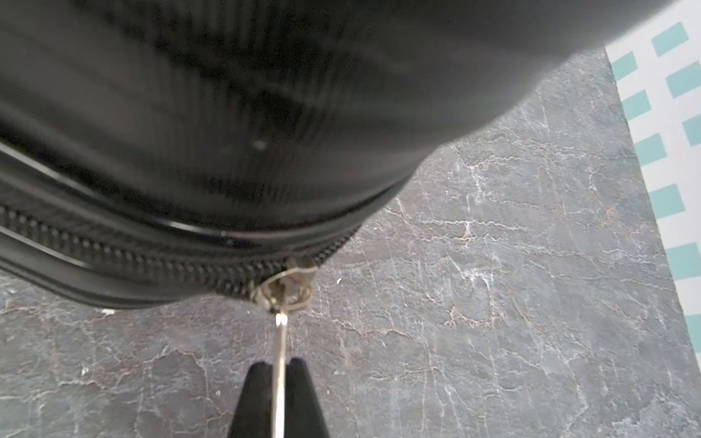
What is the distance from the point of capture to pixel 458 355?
25.0 centimetres

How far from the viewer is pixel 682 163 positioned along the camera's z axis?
0.483 metres

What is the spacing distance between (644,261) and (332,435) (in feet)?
1.098

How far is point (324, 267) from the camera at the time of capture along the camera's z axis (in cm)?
21.6

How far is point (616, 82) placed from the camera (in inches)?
22.41

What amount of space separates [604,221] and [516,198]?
10.6 centimetres

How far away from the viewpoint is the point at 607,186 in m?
0.416

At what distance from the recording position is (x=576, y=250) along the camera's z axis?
0.350 metres

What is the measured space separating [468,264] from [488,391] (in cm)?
6.7

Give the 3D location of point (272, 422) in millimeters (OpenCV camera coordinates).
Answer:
(-16, 36, 80)

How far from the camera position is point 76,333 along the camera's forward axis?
0.143 metres

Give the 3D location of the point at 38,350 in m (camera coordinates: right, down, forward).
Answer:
(-0.114, 0.046, 0.135)

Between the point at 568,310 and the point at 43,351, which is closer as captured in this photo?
the point at 43,351

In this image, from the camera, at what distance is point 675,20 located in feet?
1.744

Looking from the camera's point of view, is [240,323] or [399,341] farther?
[399,341]

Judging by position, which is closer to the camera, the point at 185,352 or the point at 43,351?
the point at 43,351
